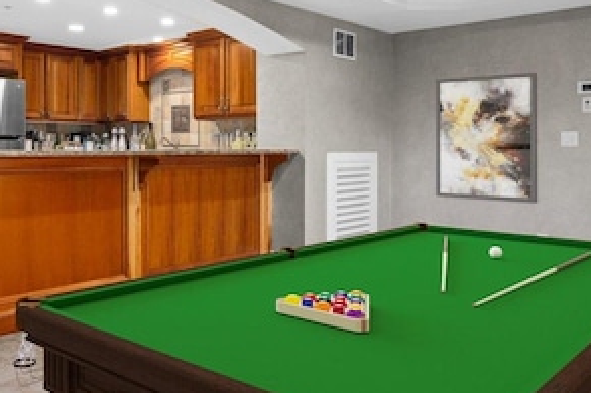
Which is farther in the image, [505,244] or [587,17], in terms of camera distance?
[587,17]

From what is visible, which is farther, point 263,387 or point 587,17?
point 587,17

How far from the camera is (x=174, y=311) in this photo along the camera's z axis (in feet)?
5.45

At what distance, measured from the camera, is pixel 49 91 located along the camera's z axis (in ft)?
23.3

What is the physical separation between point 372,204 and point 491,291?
410cm

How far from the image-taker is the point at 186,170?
455cm

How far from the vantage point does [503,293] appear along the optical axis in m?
1.99

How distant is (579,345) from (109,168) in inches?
125

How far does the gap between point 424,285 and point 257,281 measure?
0.56 meters

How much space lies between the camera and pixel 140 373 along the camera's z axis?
4.30ft

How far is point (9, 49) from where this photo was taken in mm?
6402

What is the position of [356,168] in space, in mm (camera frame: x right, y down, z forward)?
(547, -283, 5886)

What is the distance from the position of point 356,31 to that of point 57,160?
10.9ft

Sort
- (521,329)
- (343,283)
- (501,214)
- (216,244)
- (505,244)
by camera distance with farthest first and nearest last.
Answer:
(501,214)
(216,244)
(505,244)
(343,283)
(521,329)

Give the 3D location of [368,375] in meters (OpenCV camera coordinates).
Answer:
(0.14, 0.36, 1.27)

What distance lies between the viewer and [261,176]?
5.14 metres

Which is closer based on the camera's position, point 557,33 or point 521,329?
point 521,329

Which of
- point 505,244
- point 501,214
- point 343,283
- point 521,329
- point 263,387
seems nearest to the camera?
point 263,387

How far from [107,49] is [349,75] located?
3.50 m

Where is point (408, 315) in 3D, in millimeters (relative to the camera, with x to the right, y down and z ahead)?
(297, 321, 1723)

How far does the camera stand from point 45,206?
142 inches

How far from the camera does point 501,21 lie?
19.1ft

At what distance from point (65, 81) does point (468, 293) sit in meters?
6.59
